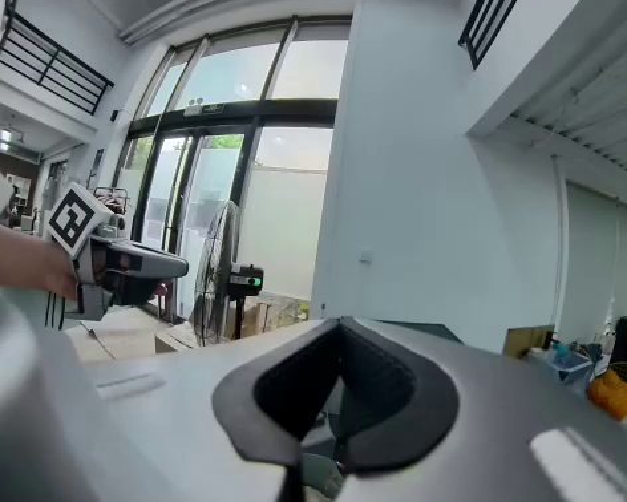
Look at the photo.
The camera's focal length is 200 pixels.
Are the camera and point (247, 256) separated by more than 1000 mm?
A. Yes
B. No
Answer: A
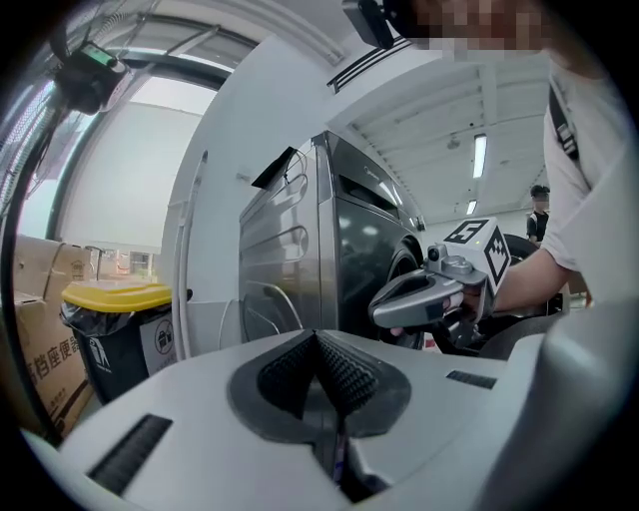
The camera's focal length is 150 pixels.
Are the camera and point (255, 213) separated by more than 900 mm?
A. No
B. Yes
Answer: A
